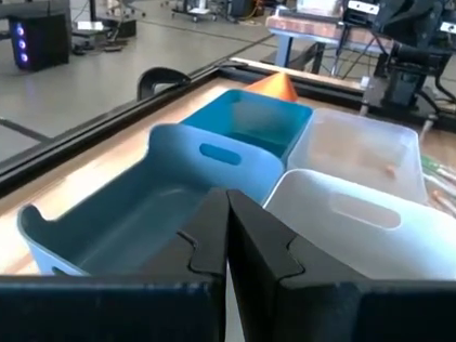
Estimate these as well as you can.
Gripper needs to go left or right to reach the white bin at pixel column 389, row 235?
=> Looks like right.
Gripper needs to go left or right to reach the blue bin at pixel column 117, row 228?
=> Looks like left.
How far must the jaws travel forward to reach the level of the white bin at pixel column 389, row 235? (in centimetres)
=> Estimated 15.3 cm.
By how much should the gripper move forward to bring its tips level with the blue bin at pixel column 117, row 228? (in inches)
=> I'd say 7.5 in.
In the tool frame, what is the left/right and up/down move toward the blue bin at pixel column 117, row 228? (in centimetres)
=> You'd move 8.4 cm left and 12.9 cm down.
